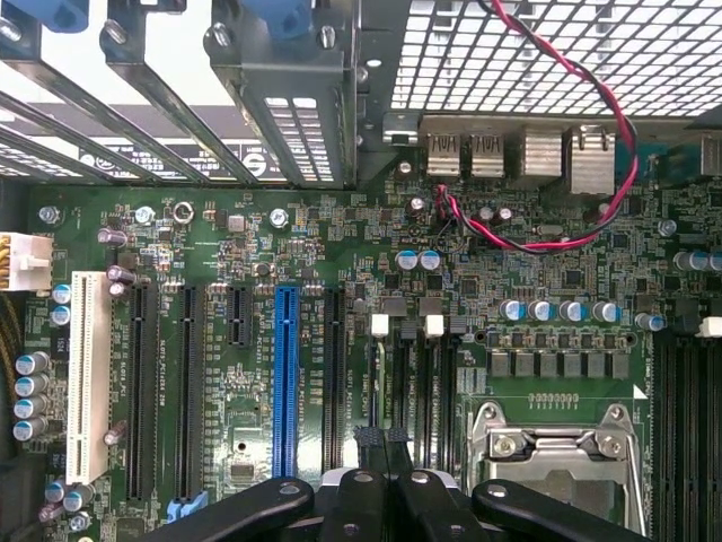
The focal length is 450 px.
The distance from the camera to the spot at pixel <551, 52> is 9 cm.
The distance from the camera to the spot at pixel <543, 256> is 20 cm.
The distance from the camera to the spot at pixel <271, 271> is 19 cm.
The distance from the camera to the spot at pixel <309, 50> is 9 cm.
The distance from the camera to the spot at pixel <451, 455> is 19 cm.
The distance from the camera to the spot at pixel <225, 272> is 19 cm.
